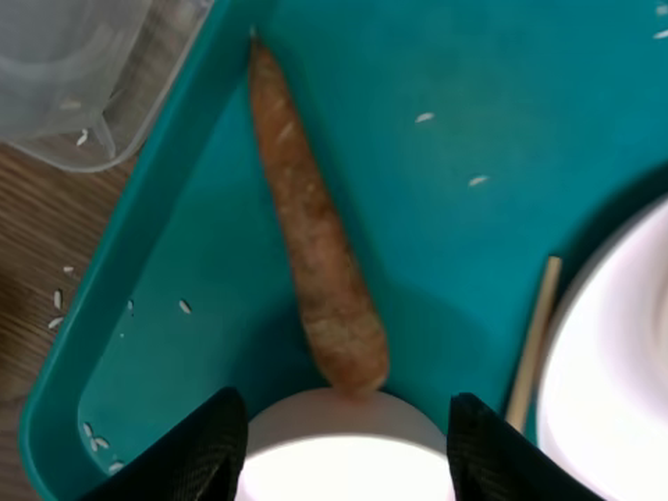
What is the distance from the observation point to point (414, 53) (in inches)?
6.08

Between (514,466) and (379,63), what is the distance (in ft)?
0.437

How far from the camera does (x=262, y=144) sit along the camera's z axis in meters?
0.149

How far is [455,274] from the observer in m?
0.175

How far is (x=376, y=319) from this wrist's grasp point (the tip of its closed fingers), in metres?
0.064

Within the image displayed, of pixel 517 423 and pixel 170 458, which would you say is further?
pixel 517 423

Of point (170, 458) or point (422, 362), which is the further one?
point (422, 362)

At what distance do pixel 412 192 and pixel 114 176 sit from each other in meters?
0.109

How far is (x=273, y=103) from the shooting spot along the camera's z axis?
14.5cm

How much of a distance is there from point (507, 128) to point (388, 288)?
0.241ft

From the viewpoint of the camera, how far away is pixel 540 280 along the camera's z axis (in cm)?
17.5

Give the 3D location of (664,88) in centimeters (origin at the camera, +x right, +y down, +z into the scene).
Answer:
(11.9, -5.8, 15.7)

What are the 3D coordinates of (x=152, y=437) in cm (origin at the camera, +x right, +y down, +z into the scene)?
(-7.7, 8.0, 19.4)

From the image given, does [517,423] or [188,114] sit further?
[517,423]

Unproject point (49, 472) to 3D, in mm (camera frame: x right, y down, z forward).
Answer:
(-115, 90, 184)

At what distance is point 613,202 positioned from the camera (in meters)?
0.168

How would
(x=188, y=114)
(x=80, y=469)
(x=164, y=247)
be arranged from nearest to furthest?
(x=188, y=114)
(x=164, y=247)
(x=80, y=469)

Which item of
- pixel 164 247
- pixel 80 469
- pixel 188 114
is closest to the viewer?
pixel 188 114

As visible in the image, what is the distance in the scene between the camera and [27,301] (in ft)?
0.593

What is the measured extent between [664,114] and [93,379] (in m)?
0.243

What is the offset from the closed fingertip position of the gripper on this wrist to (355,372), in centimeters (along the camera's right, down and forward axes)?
(0.5, 0.8, 6.1)

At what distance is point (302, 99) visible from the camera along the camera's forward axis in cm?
15.8

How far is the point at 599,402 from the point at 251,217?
0.525 ft

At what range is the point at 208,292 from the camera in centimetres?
17.7

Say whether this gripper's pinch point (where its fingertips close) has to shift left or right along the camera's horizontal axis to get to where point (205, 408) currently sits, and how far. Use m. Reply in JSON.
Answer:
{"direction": "left", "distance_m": 0.025}

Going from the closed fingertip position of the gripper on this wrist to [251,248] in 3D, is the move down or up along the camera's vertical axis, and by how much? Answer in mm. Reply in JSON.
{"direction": "up", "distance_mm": 35}

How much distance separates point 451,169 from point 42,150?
0.486ft
